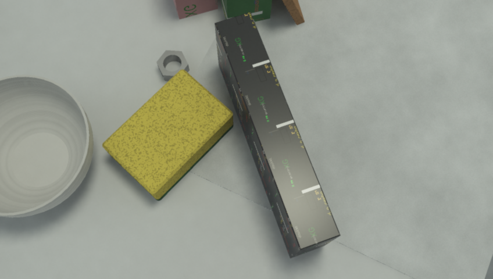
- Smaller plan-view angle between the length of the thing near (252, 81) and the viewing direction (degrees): 21
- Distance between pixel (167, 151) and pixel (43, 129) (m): 0.126
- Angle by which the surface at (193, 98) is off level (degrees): 0
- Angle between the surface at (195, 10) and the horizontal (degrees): 90
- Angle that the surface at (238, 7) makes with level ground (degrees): 90
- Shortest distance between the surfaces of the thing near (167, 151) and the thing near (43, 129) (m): 0.007
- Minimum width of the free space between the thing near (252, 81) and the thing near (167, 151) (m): 0.006
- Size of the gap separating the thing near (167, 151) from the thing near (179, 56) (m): 0.005
